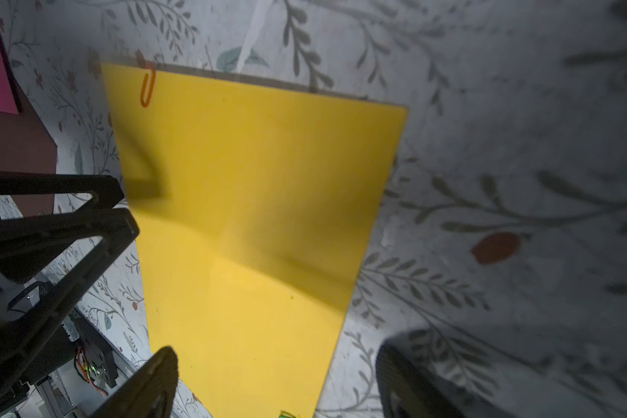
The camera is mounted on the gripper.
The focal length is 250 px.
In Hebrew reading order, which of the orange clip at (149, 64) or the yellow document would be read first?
The yellow document.

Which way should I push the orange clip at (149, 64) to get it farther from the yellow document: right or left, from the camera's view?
Left.

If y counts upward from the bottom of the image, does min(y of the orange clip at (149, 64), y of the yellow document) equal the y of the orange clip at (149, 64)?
No.

